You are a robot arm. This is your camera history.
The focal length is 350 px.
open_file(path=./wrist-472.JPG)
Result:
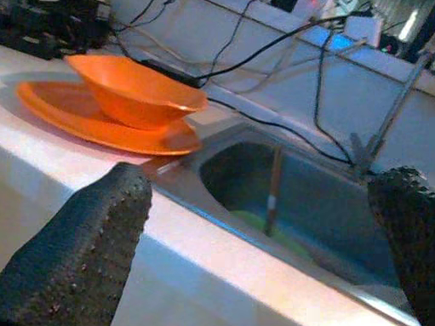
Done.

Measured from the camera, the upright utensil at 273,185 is 0.674 meters away.
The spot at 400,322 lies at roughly 0.308 meters from the camera.
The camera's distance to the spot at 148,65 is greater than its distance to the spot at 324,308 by 0.506 meters.
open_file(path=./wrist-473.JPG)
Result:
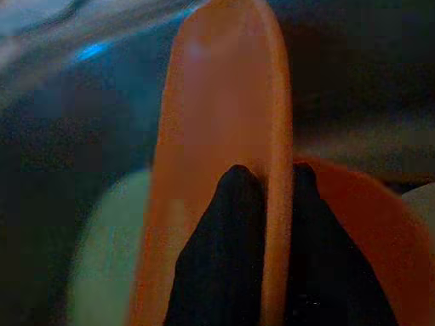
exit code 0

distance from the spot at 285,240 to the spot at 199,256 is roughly 0.017 meters
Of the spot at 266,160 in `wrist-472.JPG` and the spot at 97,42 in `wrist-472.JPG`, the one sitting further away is the spot at 97,42 in `wrist-472.JPG`.
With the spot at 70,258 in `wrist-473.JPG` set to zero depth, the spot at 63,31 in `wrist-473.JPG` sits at 0.055 meters.
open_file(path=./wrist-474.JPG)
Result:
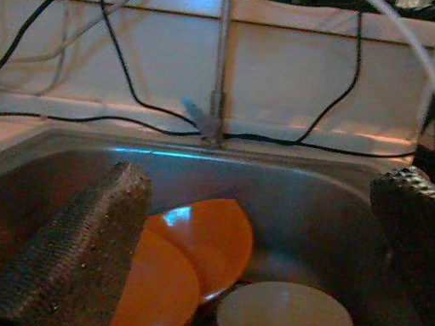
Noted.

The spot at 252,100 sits 0.600 meters from the camera.
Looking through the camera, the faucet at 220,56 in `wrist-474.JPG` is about 0.524 meters away.
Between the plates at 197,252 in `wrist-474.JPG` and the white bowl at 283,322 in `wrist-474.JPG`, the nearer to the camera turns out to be the white bowl.
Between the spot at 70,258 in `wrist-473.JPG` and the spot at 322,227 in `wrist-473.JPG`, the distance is 0.325 meters.
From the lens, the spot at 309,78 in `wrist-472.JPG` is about 0.731 meters away.
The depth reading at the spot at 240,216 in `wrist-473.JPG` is 0.070 meters.
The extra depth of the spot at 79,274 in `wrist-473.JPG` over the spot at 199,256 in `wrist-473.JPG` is 0.264 meters.
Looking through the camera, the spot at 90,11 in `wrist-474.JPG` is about 0.553 meters away.
